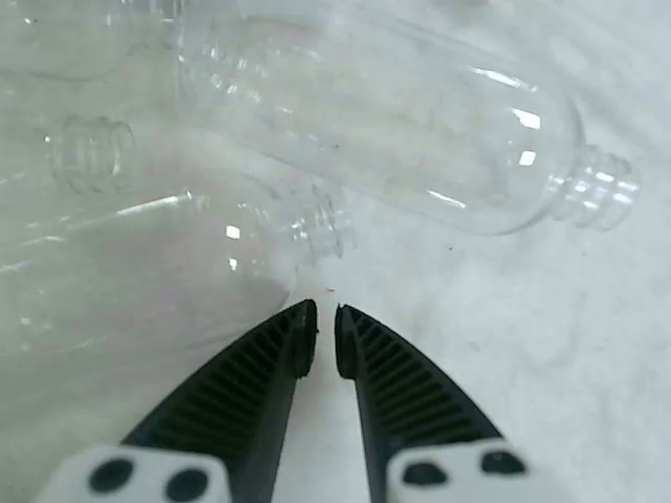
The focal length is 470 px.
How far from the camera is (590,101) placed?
18.1 cm

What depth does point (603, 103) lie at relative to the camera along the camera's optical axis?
0.181m

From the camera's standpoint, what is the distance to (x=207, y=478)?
0.075 metres

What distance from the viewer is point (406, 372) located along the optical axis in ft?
0.351

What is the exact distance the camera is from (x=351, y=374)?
0.123 m

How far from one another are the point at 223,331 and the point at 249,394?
0.194 ft

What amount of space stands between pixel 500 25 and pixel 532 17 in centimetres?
1.4

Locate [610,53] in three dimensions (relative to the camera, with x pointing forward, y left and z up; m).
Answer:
(0.183, -0.103, 0.076)

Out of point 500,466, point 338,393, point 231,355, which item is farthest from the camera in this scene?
point 338,393

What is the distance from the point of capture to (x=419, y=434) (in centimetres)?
9.0

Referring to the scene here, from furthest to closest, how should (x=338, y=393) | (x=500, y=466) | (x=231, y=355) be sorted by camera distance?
(x=338, y=393)
(x=231, y=355)
(x=500, y=466)

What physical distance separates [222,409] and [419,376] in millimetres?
43

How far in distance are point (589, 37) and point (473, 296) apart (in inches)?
4.33

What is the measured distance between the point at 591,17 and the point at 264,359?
177 mm

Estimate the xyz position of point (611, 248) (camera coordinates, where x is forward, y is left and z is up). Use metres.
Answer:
(0.177, -0.099, 0.001)

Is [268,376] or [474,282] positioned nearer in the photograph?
[268,376]

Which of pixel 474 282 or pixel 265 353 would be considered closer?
pixel 265 353

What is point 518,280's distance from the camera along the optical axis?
6.82 inches

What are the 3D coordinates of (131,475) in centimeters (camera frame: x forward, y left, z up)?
(7.6, 3.4, -3.6)

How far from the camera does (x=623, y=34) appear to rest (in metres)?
0.184

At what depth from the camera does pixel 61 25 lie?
0.154m

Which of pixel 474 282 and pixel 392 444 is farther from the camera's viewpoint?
pixel 474 282
